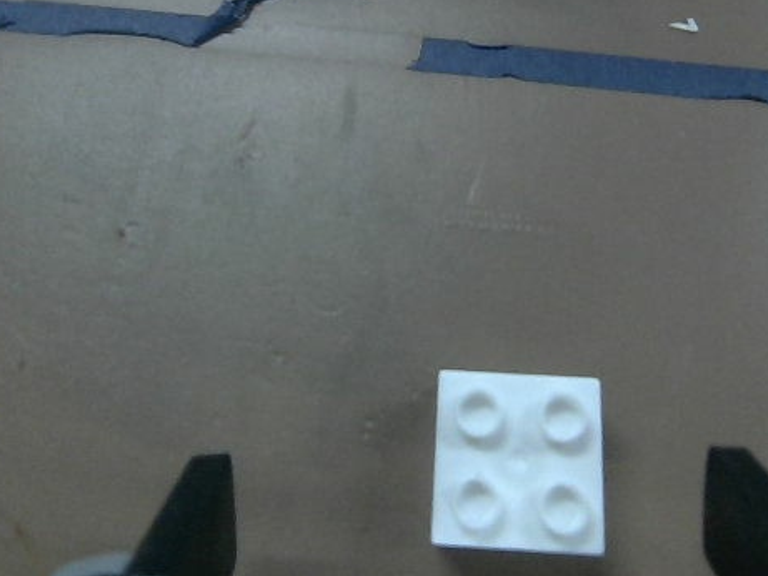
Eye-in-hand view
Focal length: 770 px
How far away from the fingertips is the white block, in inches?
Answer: Around 0.7 inches
